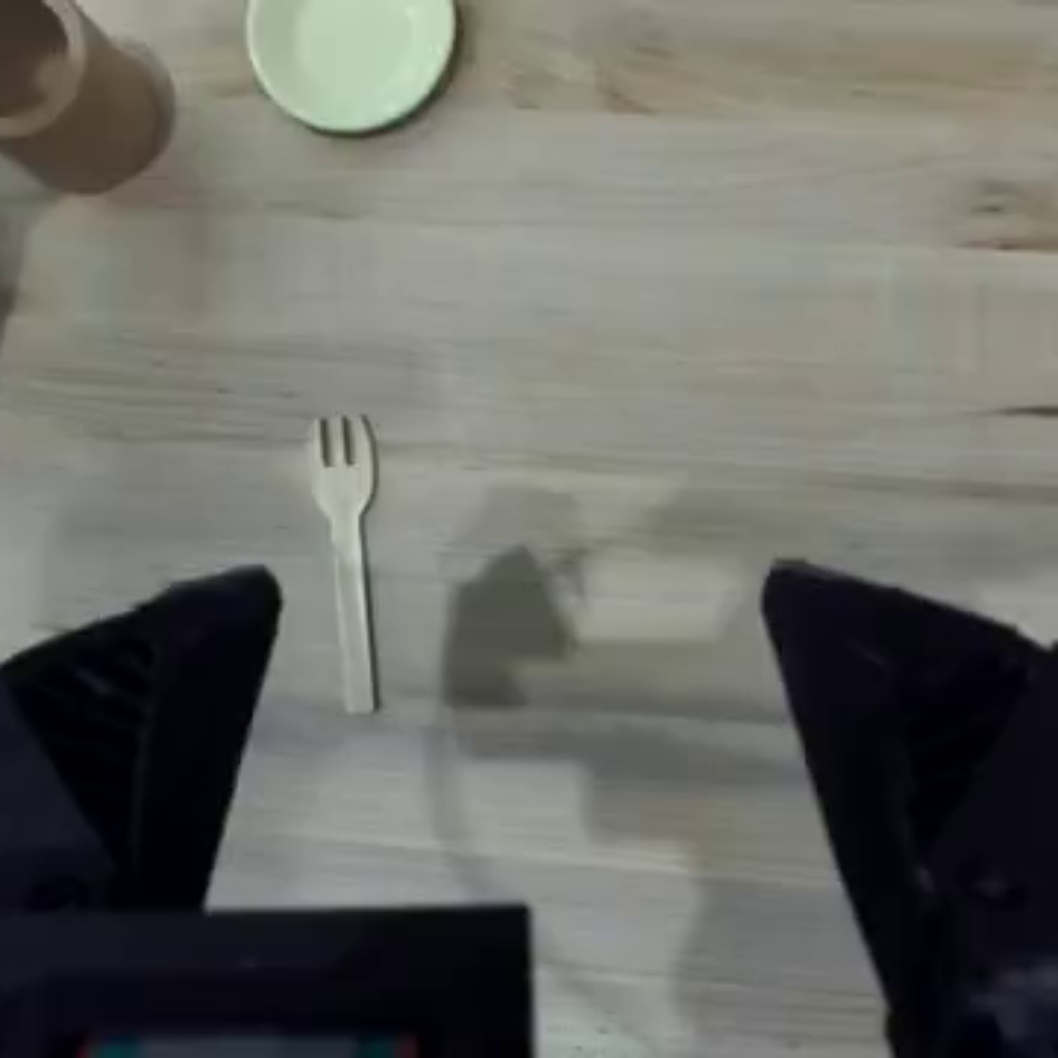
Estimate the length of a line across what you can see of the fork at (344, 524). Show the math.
Actual span ~ 10.9 cm
Endpoints: (343, 415), (346, 706)
Apparent span = sqrt((346 - 343)**2 + (706 - 415)**2) = 291 px
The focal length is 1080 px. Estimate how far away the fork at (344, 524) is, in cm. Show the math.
Depth = focal length * actual span / apparent span = 1080 * 10.9 / 291 = 40.5 cm
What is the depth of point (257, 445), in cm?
41.3
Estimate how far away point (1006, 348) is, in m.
0.390
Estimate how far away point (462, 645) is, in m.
0.403
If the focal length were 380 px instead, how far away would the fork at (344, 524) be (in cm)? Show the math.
Depth = focal length * actual span / apparent span = 380 * 10.9 / 291 = 14.2 cm
